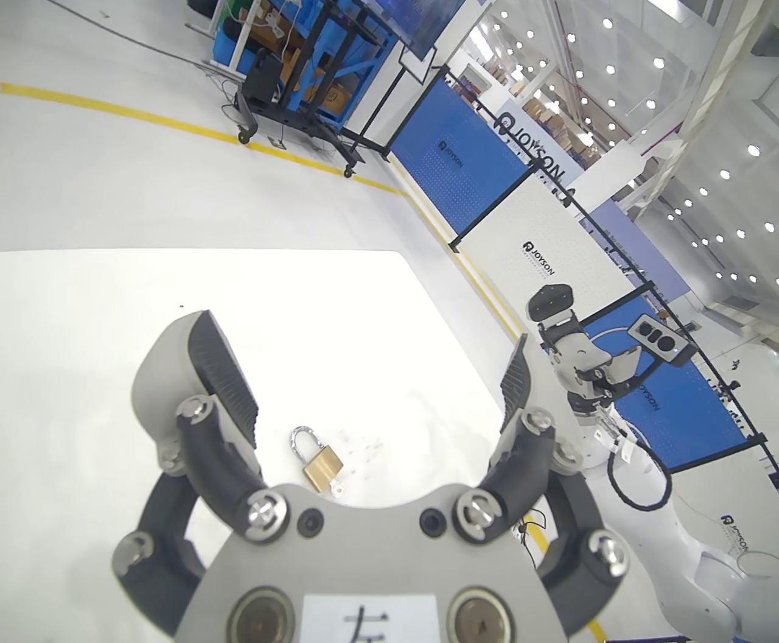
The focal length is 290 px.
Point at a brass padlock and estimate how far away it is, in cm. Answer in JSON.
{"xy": [323, 467], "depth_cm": 34.8}
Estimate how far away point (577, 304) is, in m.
2.559
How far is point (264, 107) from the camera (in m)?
1.978
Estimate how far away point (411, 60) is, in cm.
231.3
